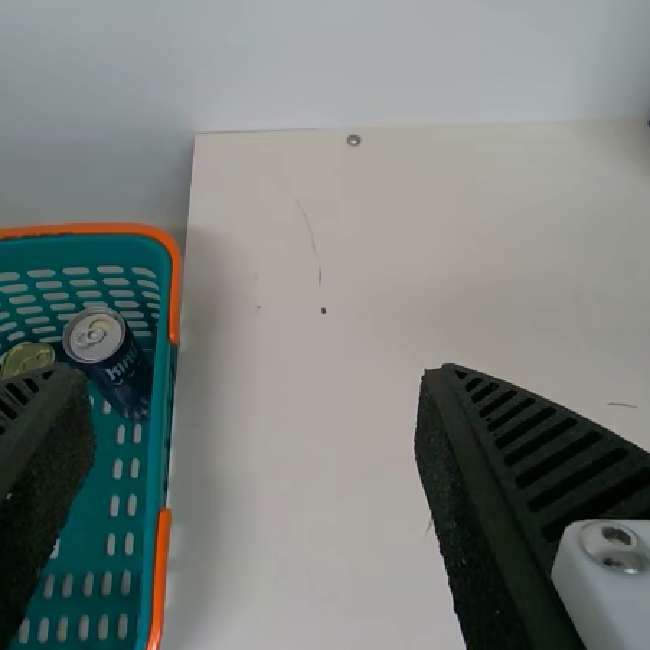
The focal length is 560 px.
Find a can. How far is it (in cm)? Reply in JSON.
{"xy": [98, 340], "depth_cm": 48.3}
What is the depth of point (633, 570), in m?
0.063
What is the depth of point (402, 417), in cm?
45.7
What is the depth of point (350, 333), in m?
0.494
